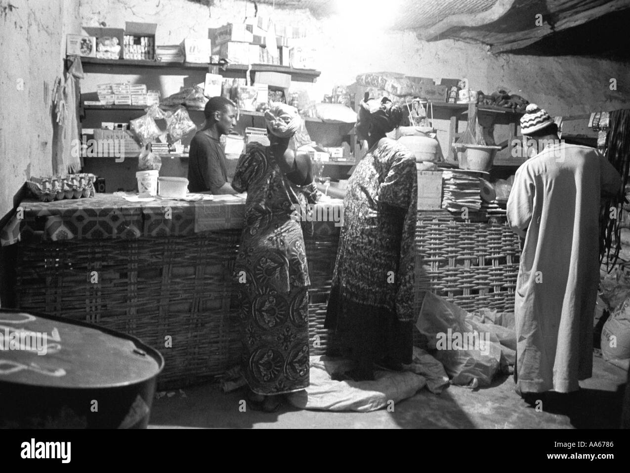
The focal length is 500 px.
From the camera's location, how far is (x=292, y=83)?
19.6 ft

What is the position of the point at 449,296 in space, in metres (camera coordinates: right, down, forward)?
(1.12, 0.50, 4.11)

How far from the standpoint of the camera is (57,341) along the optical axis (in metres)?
1.55

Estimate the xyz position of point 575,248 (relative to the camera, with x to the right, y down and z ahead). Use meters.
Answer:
(1.58, 0.07, 2.99)

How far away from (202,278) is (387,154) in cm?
141

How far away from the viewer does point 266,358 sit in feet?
9.56

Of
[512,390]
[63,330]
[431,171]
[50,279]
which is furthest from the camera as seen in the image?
[431,171]

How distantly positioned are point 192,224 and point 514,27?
16.6ft

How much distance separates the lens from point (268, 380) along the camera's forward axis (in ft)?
9.56

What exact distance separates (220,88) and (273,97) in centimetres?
63

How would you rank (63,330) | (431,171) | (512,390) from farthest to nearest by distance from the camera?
1. (431,171)
2. (512,390)
3. (63,330)

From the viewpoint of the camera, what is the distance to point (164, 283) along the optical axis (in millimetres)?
3057

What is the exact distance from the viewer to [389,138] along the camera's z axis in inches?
129

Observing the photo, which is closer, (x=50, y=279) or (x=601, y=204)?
(x=50, y=279)

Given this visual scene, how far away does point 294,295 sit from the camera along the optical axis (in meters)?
2.94

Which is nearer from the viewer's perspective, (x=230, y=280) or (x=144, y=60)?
(x=230, y=280)

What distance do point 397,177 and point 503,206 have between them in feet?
6.40

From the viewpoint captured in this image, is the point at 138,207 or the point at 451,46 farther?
the point at 451,46

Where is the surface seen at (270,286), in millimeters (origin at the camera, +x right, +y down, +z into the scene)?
(-261, 291, 2878)

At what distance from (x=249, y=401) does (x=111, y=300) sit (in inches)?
40.1

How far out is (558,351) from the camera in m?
3.01

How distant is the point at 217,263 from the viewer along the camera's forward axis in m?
3.19
